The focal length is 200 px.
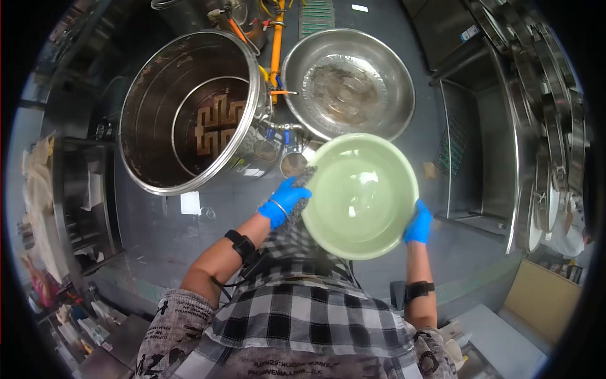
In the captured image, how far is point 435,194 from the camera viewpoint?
1291mm

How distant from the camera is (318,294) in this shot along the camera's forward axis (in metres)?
0.23

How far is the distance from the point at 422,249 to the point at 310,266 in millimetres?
271

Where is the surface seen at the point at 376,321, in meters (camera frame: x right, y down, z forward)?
(0.094, 0.168, 0.194)

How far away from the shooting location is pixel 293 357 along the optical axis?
0.14 metres

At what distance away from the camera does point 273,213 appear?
0.39 m

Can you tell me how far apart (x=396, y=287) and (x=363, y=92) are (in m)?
1.25

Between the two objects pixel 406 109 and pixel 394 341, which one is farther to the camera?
pixel 406 109

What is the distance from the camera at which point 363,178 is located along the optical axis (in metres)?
0.54

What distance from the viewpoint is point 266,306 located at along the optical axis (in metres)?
0.19

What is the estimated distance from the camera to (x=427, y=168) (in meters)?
1.28

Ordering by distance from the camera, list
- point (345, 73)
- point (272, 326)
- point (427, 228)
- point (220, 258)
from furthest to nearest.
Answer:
point (345, 73)
point (427, 228)
point (220, 258)
point (272, 326)

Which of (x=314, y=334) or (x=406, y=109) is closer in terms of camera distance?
(x=314, y=334)

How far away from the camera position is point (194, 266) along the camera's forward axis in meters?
0.29

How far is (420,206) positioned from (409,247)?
4.42 inches

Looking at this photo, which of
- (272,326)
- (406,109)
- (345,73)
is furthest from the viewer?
(345,73)

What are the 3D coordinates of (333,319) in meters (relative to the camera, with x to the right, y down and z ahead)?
(0.036, 0.155, 0.194)

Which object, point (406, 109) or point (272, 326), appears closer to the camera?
point (272, 326)

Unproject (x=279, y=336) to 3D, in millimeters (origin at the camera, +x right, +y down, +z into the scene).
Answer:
(-24, 145, 153)

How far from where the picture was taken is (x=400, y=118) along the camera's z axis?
105.6cm

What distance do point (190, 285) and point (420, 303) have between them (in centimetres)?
44.1

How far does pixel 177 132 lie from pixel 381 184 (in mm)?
924

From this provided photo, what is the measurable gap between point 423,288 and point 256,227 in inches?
15.12
